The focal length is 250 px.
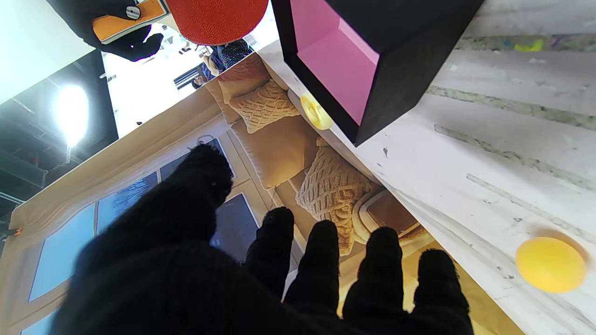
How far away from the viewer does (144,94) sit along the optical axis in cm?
391.3

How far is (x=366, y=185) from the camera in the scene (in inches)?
23.66

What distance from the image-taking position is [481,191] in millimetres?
242

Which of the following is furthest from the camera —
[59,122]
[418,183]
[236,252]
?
[59,122]

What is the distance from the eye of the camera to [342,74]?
0.264m

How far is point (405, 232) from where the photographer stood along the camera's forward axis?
51.0 cm

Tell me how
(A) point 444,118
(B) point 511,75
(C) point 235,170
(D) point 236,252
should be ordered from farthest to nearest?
(C) point 235,170, (D) point 236,252, (A) point 444,118, (B) point 511,75

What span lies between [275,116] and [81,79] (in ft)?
14.924

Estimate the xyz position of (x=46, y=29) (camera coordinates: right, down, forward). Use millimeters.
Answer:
(-863, -487, 858)

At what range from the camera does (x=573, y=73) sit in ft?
0.405

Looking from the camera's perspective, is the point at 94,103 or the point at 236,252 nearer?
the point at 236,252

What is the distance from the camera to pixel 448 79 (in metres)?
0.196

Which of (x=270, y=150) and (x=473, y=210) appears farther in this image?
(x=270, y=150)

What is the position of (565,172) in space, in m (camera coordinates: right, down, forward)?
(0.170, 0.001, 0.157)

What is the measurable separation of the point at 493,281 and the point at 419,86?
0.968ft

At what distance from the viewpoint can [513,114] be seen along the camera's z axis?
0.544 feet

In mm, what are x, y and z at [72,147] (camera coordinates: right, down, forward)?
(-3184, -327, 3579)

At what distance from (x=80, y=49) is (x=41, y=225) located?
26.23 inches

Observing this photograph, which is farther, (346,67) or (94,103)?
(94,103)

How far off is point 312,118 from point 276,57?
0.787 ft

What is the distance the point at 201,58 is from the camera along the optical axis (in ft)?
13.179

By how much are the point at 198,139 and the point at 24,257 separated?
649mm

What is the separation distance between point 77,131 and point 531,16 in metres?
5.013
